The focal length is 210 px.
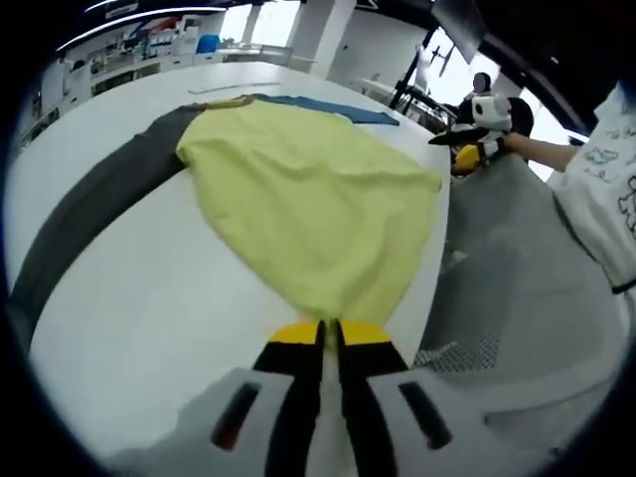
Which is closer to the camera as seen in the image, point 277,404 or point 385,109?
point 277,404

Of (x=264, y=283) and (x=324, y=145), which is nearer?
(x=264, y=283)

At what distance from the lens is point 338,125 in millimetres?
366

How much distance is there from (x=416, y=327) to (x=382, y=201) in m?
0.149

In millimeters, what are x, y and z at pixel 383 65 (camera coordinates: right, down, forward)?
(1284, -3883, 3553)

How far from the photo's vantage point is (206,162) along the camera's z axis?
0.179 meters

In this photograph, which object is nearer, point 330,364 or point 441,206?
point 330,364

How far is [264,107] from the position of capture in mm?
335

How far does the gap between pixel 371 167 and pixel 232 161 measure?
0.609 ft

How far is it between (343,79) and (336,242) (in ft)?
17.952

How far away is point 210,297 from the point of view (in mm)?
115

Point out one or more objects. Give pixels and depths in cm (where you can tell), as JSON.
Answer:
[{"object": "broad white desk", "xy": [149, 318]}, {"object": "pale yellow cloth garment", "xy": [319, 210], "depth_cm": 19.5}]

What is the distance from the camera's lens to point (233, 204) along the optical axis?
0.541 feet

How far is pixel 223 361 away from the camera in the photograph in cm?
9.3

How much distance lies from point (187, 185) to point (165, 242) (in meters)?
0.069

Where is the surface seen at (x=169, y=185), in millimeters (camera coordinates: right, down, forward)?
(-154, -47, 158)

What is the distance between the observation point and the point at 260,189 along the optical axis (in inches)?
7.34

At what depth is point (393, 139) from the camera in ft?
1.460
